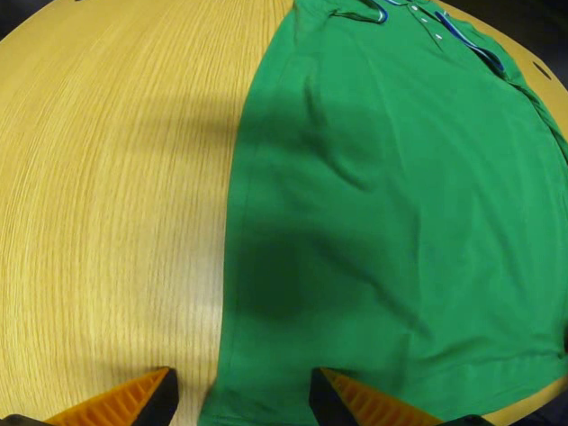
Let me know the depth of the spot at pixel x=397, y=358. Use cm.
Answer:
Approximately 12 cm
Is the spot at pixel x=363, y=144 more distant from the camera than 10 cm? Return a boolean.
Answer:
True
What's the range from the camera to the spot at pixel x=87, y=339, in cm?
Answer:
Approximately 11 cm
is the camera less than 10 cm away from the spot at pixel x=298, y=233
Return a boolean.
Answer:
False
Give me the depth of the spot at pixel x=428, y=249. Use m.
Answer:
Approximately 0.14 m
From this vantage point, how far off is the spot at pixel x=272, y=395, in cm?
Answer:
Approximately 11 cm
